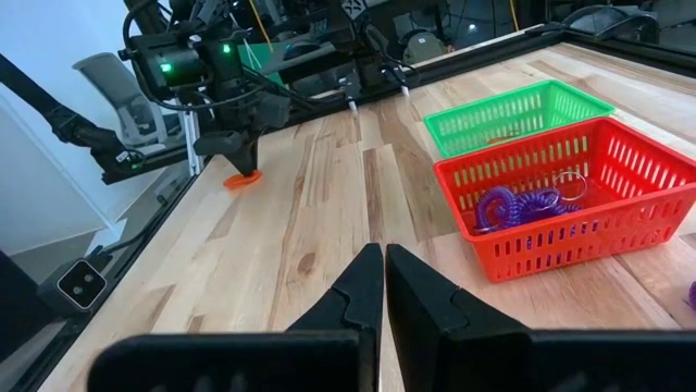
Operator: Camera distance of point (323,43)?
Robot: It's roughly 1052 mm from the lens.
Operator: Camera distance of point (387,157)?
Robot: It's roughly 491 mm from the lens.
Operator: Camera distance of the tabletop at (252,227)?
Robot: It's roughly 446 mm from the lens.
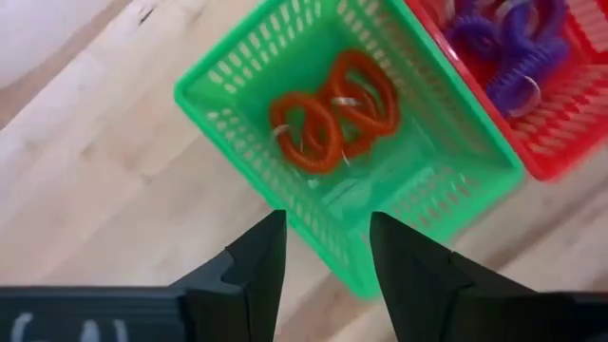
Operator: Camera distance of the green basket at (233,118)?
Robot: It's roughly 184 mm from the lens.
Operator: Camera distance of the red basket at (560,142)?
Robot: It's roughly 173 mm from the lens.
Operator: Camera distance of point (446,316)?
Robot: It's roughly 62 mm from the lens.
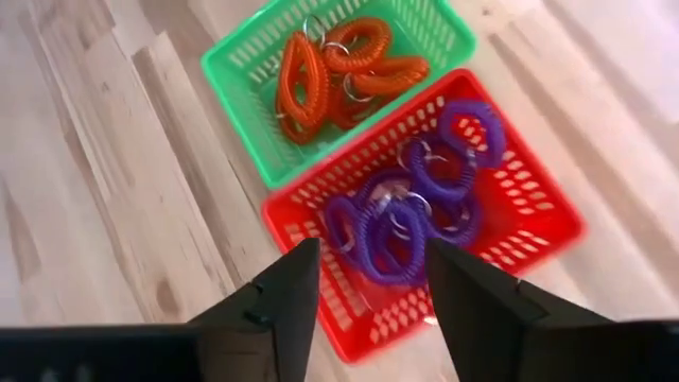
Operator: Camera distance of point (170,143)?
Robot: It's roughly 310 mm from the lens.
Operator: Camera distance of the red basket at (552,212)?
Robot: It's roughly 187 mm from the lens.
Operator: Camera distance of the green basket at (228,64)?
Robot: It's roughly 250 mm from the lens.
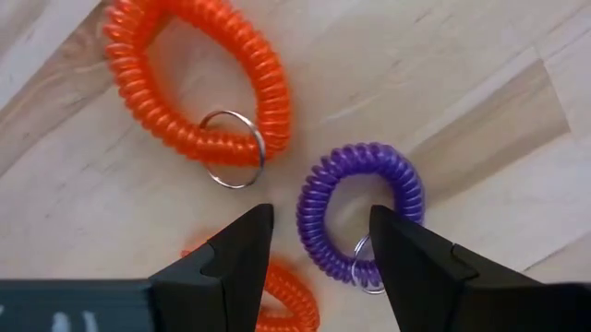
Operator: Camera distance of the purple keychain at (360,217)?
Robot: It's roughly 109 mm from the lens.
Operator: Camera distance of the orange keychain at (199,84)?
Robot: It's roughly 85 mm from the lens.
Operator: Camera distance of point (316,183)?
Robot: It's roughly 96 mm from the lens.
